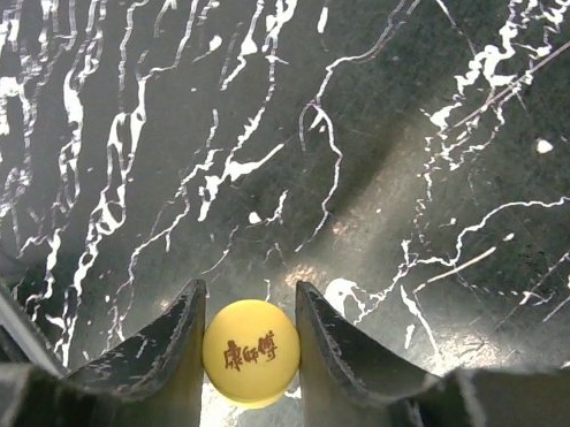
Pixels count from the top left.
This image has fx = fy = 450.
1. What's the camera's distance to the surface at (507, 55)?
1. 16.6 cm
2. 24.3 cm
1
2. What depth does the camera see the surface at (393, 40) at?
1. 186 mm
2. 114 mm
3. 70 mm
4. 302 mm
1
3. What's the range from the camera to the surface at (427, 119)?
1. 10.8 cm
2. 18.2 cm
2
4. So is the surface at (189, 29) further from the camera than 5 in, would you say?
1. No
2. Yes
2
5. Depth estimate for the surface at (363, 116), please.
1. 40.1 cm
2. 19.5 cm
2
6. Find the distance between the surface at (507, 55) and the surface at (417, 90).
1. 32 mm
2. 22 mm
1
